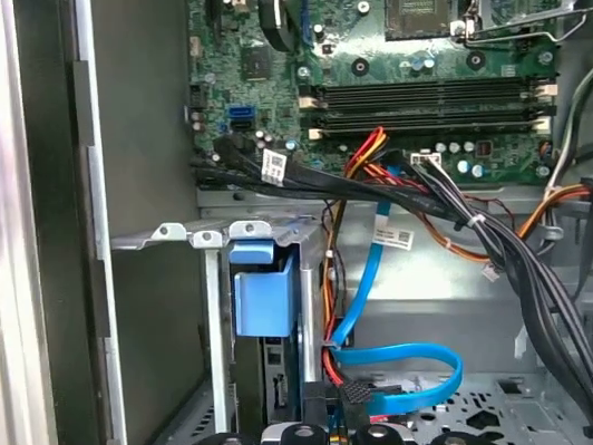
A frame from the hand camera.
- How far does the camera sit from the surface at (155,307)?
1) 25.7 centimeters
2) 13.7 centimeters
- 1) 25.7 centimeters
- Distance of the surface at (421,368) from the lens?
1) 32.7 centimeters
2) 46.5 centimeters
- 1) 32.7 centimeters
- how far away is the surface at (180,194) from the surface at (369,37)
1) 27.0 centimeters
2) 6.1 centimeters
3) 10.0 centimeters
4) 16.4 centimeters
- 4) 16.4 centimeters
- The surface at (384,239) is how far from the camera?
1) 77.2 centimeters
2) 130.9 centimeters
3) 45.5 centimeters
4) 26.8 centimeters
- 4) 26.8 centimeters
- Can you tell how far the surface at (369,37) is from the camera?
1) 57.4 centimeters
2) 29.6 centimeters
- 2) 29.6 centimeters
- Estimate how far from the lens the surface at (180,194) is.
1) 17.1 centimeters
2) 29.8 centimeters
- 2) 29.8 centimeters
- Find out if the surface at (541,397) is farther than 20 centimeters from the camera
1) Yes
2) No
- 1) Yes
